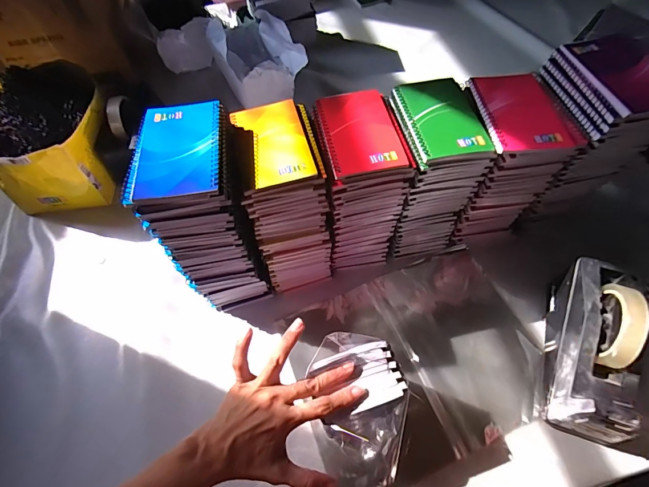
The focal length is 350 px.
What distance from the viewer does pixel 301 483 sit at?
0.314 metres

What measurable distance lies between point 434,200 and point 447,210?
0.148 ft

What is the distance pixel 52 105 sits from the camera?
0.571m

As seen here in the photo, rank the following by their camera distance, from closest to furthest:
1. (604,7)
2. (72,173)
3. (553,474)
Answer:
(553,474) → (72,173) → (604,7)

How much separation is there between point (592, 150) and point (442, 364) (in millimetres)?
325

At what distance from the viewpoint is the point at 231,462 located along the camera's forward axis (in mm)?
312

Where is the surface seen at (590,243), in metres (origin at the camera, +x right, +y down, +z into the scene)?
(0.451, 0.000, 0.599)

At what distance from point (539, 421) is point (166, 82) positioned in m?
0.937

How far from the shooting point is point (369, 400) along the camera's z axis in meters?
0.352

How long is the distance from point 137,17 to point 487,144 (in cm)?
75.6

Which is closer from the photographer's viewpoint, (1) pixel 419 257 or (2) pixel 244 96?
(1) pixel 419 257

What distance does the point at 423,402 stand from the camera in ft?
1.541

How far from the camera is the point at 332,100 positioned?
444 mm

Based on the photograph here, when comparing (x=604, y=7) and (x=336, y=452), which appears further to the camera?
(x=604, y=7)

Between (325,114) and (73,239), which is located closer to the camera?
(325,114)

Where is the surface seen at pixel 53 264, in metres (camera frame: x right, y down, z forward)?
(-0.445, 0.034, 0.579)

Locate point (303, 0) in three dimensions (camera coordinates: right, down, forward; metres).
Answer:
(-0.046, -0.528, 0.767)

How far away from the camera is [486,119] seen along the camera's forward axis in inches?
16.07

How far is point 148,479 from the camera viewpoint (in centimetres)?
29.7

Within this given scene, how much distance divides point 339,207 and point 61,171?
45.2cm

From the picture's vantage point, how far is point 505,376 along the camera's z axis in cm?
46.9

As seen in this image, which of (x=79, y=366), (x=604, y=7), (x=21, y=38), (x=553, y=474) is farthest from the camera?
(x=604, y=7)

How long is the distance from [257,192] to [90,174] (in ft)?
1.286
